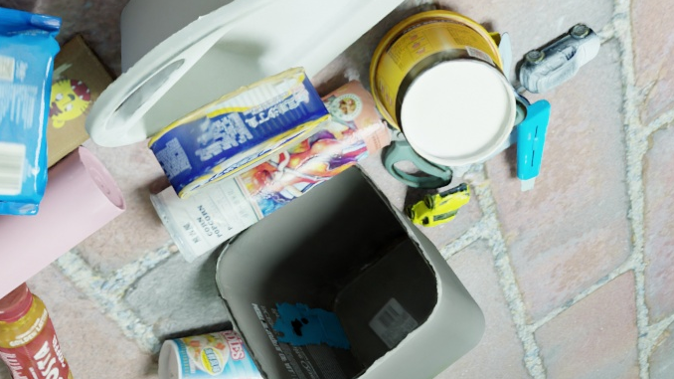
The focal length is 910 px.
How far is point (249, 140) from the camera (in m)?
0.674
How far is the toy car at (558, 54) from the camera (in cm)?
92.9
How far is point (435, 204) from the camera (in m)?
0.966
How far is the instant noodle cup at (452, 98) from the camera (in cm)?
78.0
